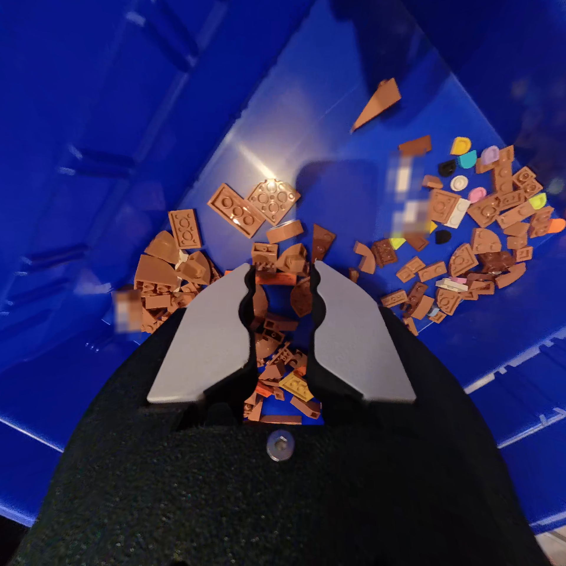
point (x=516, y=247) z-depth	0.142 m
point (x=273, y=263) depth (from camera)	0.153 m
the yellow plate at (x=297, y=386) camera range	0.189 m
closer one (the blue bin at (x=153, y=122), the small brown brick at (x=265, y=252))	the blue bin
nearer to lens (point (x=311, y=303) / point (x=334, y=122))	point (x=334, y=122)
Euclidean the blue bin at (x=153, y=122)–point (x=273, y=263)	0.090 m
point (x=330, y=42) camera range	0.116 m
